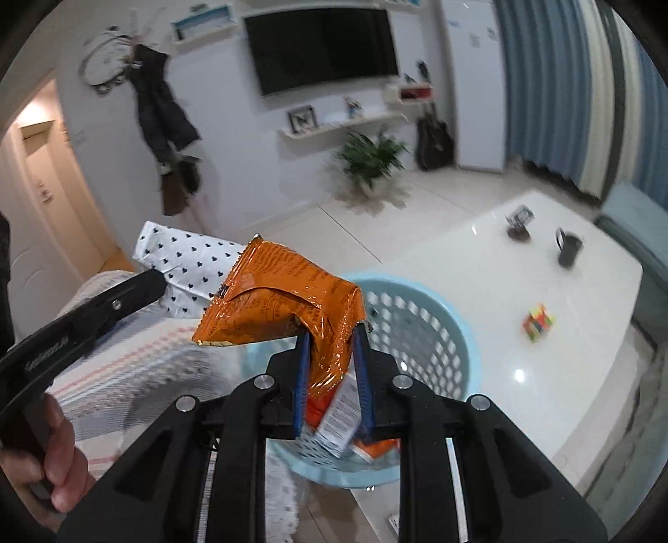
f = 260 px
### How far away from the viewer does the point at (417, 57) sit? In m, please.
Approx. 1.55m

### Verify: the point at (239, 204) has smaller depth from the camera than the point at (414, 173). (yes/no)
Yes

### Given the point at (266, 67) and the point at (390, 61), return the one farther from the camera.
The point at (390, 61)

